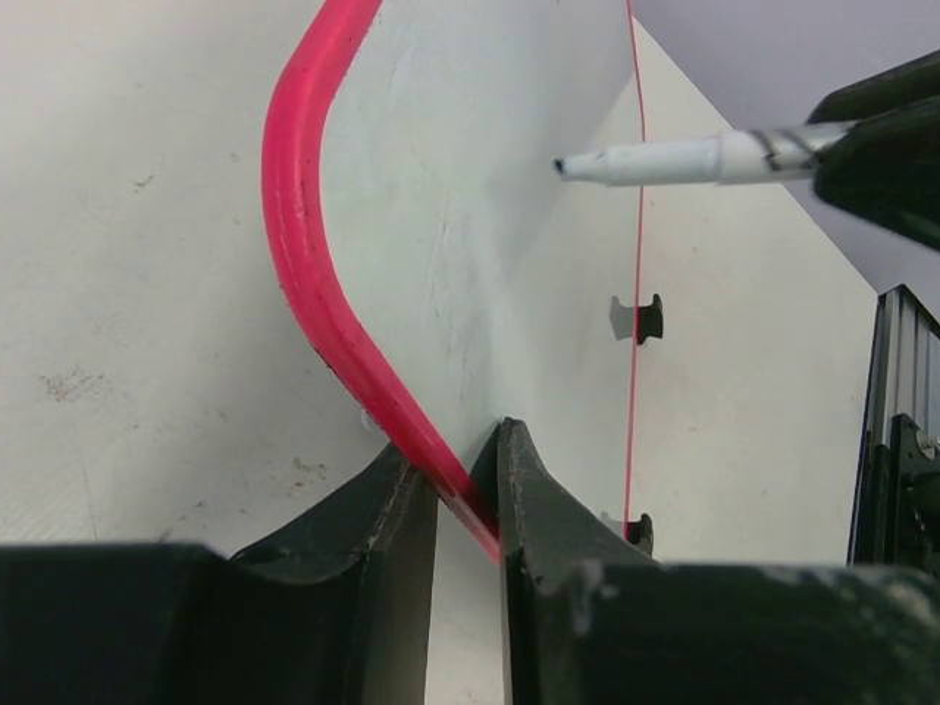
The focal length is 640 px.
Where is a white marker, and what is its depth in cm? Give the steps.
Position in the image: (743, 154)
Edges: (559, 171), (821, 151)
Apparent span = sqrt((821 - 559)^2 + (171 - 151)^2) = 263 px
Actual span ≈ 4.6 cm
Depth = focal length * actual span / apparent span = 640 * 4.6 / 263 = 11.2 cm
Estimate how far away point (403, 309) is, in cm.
10.4
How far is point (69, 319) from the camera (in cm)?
25.0
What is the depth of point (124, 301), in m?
0.27
